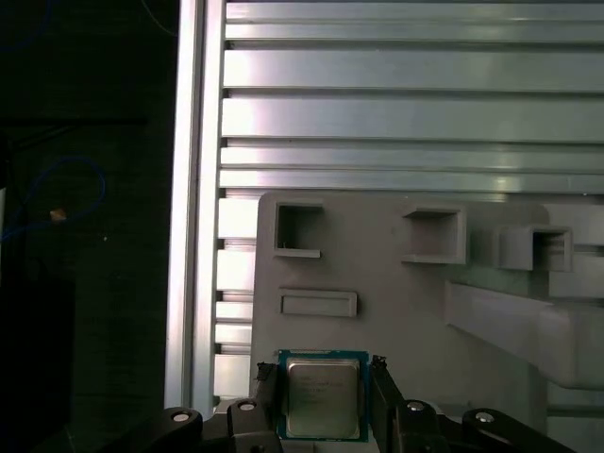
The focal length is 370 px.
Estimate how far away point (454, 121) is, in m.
0.290
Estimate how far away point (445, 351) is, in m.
0.276
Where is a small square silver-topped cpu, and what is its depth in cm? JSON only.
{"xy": [324, 386], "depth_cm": 14.5}
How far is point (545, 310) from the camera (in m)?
0.152
